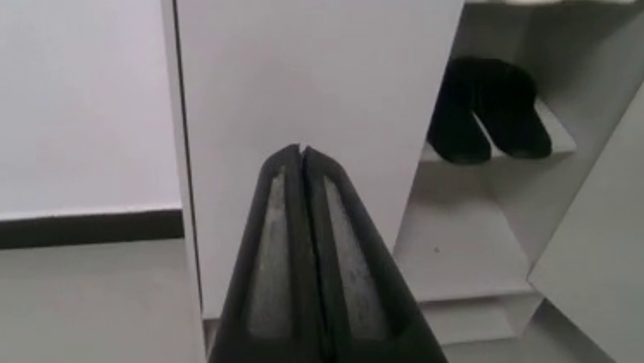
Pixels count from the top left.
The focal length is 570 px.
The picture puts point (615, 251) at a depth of 69 cm.
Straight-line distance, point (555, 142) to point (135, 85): 54 cm.
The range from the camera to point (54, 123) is 77 cm.
